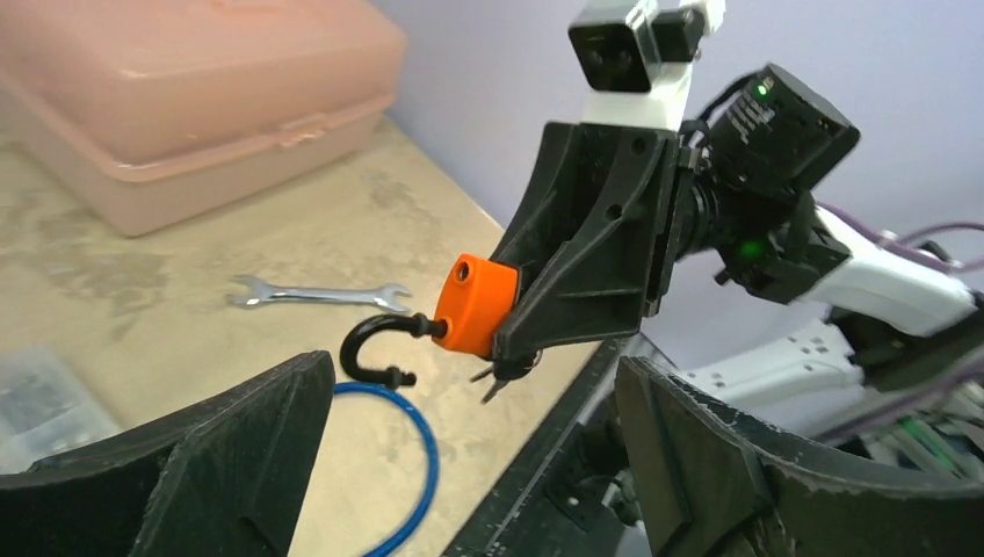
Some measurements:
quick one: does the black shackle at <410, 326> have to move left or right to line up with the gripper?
Right.
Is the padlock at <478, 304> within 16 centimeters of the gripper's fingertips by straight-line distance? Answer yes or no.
Yes.
